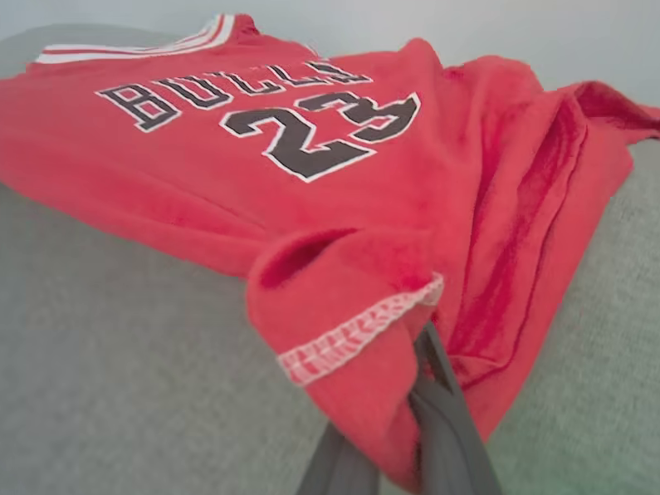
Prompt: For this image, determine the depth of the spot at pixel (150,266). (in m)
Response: About 0.209 metres from the camera.

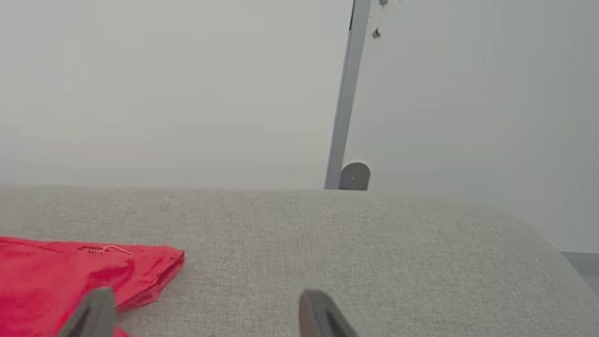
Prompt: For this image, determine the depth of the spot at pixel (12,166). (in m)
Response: About 0.581 metres from the camera.

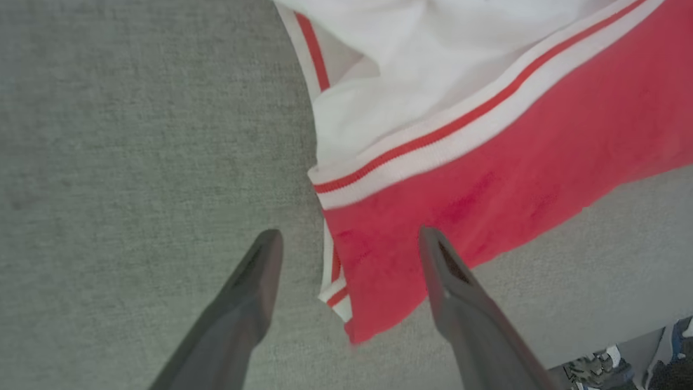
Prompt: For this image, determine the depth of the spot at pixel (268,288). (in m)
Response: About 0.085 metres from the camera.

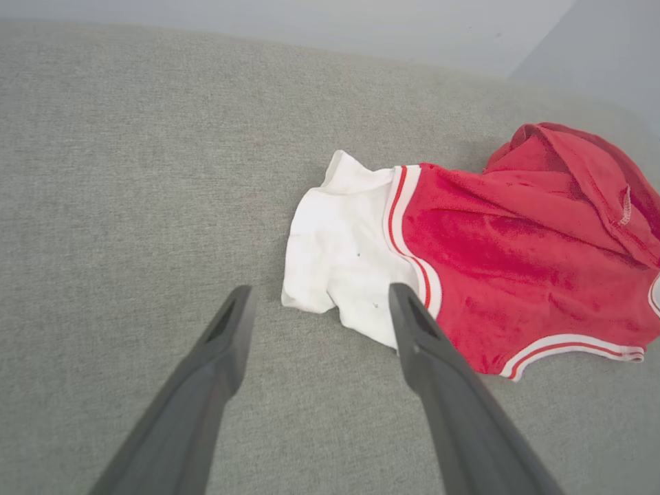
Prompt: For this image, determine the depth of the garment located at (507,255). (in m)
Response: About 0.260 metres from the camera.

